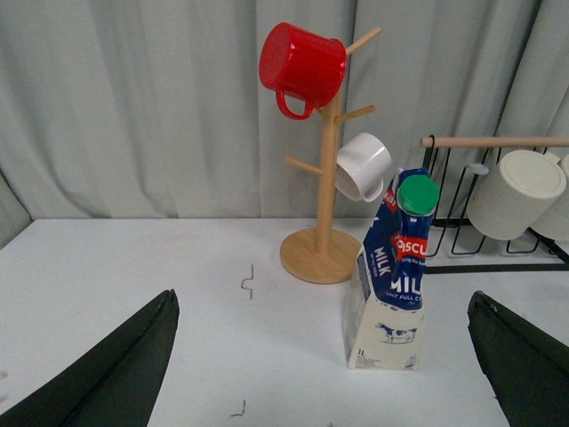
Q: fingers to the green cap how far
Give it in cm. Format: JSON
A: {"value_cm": 19.6}
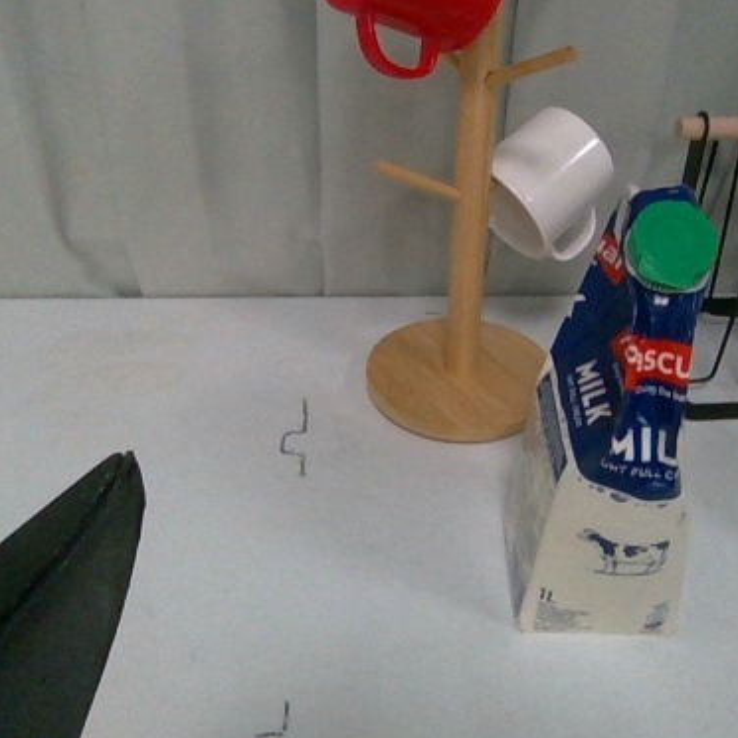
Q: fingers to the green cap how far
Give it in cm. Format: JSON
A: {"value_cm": 19.8}
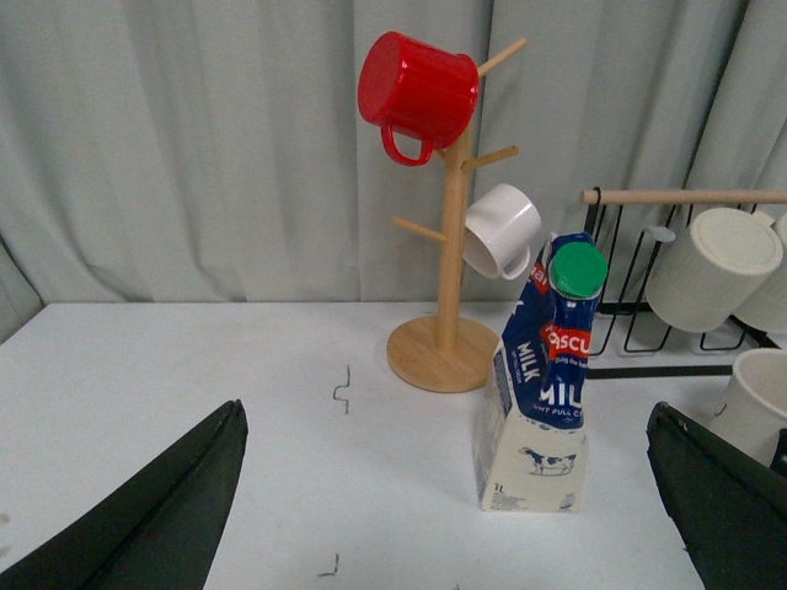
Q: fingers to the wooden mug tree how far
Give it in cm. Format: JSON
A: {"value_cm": 41.4}
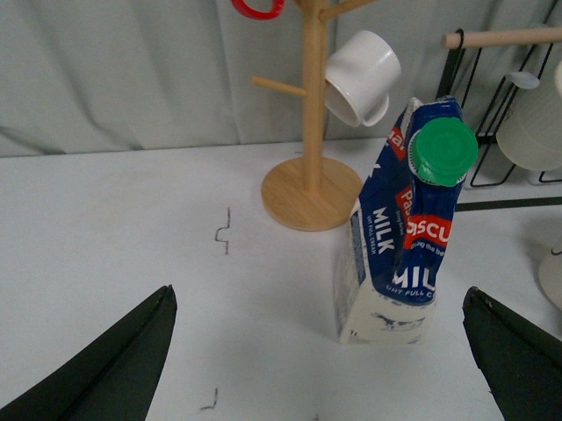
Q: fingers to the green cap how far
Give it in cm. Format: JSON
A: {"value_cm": 10.5}
